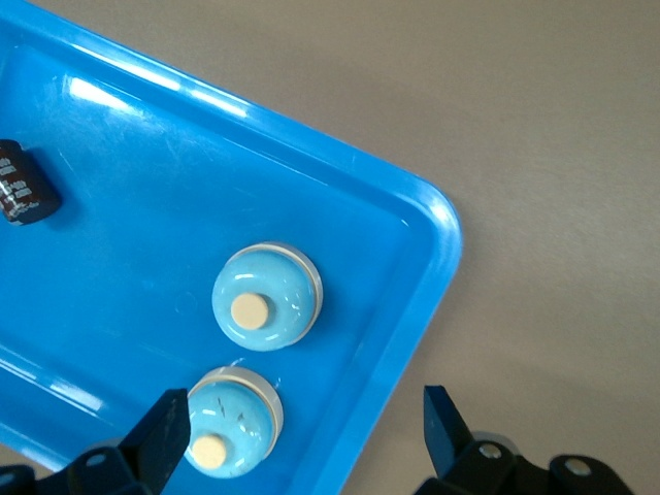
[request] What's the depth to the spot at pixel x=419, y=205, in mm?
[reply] 202
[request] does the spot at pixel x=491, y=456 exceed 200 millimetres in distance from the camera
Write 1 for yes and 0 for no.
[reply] 0
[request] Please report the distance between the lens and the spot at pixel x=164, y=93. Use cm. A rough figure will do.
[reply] 22
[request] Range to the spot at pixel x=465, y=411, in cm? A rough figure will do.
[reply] 24
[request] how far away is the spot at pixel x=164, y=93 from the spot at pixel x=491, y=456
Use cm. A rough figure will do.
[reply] 22
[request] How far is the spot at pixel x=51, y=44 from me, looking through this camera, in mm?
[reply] 227
